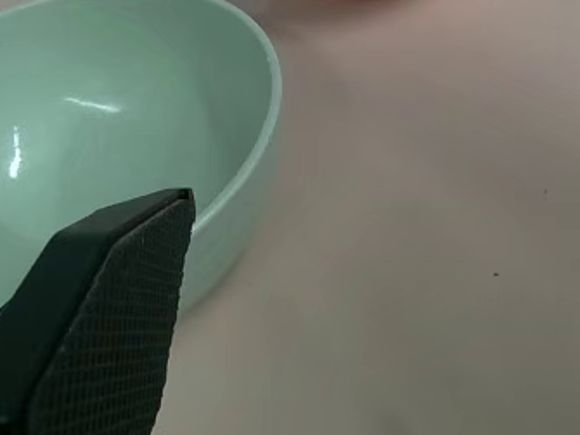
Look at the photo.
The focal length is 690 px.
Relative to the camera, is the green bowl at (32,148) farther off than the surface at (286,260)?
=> Yes.
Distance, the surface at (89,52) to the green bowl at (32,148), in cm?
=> Around 4.2 centimeters, point to point.
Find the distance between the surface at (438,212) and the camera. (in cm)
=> 22.0 centimeters or so.
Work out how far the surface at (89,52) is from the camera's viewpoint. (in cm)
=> I'd estimate 26.5 centimeters.
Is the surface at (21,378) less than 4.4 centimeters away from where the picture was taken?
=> No.
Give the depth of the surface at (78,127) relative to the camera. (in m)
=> Somewhere near 0.265 meters.
